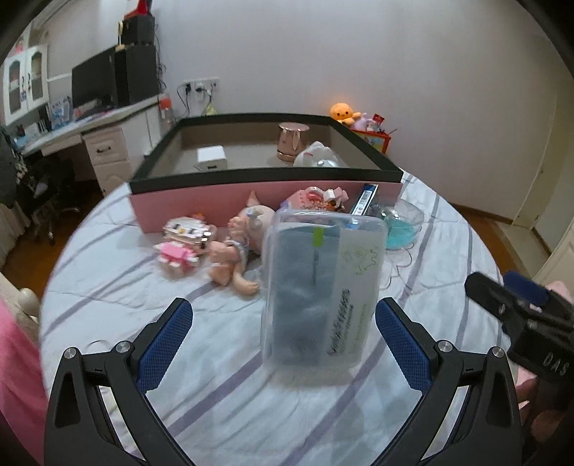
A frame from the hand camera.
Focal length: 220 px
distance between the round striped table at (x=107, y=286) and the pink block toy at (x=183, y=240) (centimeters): 8.3
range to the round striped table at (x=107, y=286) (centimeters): 14.1
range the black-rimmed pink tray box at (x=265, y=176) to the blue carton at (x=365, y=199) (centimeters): 9.1
